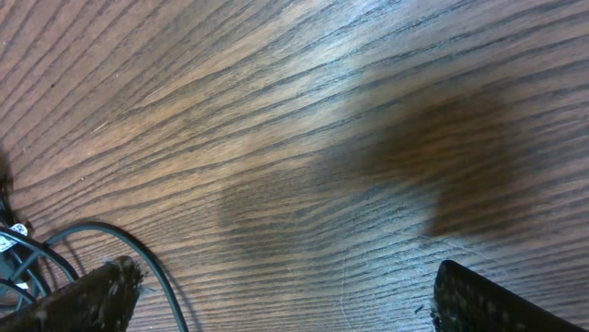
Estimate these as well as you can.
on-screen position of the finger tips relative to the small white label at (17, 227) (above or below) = Below.
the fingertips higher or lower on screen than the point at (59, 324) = Higher.
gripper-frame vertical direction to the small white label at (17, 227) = Down.
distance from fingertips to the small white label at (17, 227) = 215 mm.
